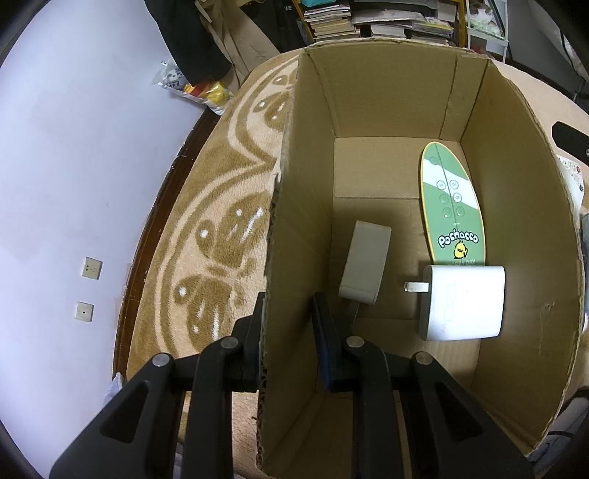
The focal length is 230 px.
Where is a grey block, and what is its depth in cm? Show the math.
Pixel: (364, 265)
Opposite edges: (346, 257), (384, 267)
Size in pixels = √((384 − 346)² + (267 − 257)²) = 39 px
True size ≈ 2.4 cm
Distance from the camera = focal length × true size ÷ size in pixels = 230 × 2.4 ÷ 39 = 14.2 cm
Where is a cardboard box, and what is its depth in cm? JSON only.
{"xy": [398, 100], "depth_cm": 14.4}
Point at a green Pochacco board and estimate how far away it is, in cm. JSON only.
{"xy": [451, 206], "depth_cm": 14.9}
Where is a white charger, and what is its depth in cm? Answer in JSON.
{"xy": [464, 302], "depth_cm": 10.9}
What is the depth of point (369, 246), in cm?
13.1
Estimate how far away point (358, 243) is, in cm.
13.4
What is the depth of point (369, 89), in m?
0.14
